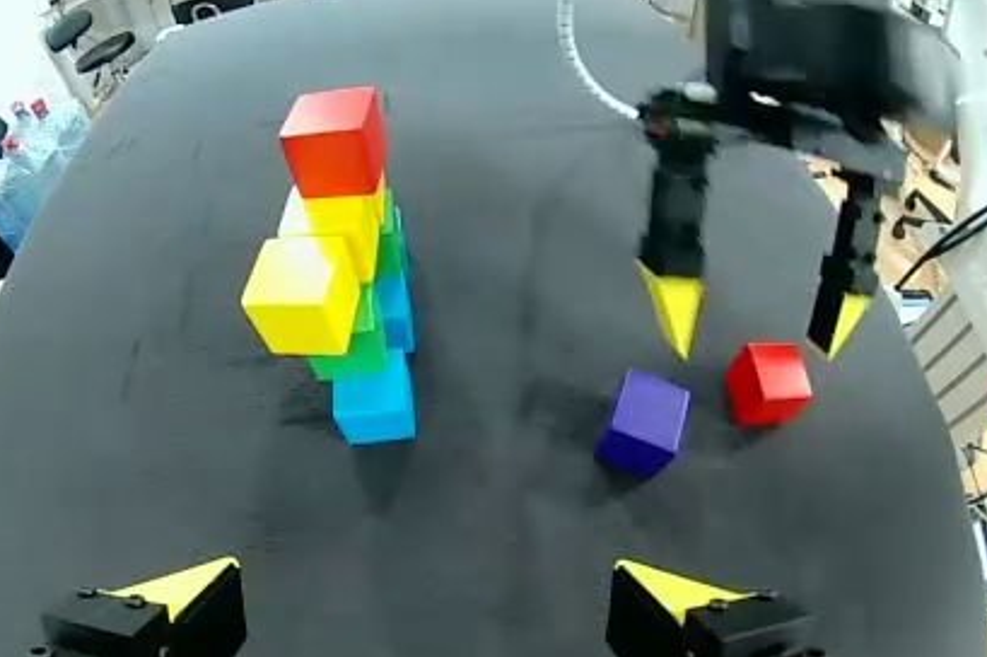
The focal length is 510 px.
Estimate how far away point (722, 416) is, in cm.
21.6
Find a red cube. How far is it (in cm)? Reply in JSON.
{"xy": [334, 131], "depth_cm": 15.2}
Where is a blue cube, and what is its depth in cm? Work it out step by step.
Location: (370, 407)
Opposite edges: (335, 403), (411, 393)
Size in pixels = sqrt((411 - 335)^2 + (403 - 393)^2) = 77 px
Physical size ≈ 3.1 cm
Depth = focal length * physical size / size in pixels = 510 * 3.1 / 77 = 20.5 cm
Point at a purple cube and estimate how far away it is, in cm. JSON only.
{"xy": [645, 431], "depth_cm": 18.7}
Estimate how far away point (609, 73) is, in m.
0.375
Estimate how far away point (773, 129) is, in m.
0.143
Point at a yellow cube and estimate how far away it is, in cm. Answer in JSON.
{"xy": [300, 288], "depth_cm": 15.8}
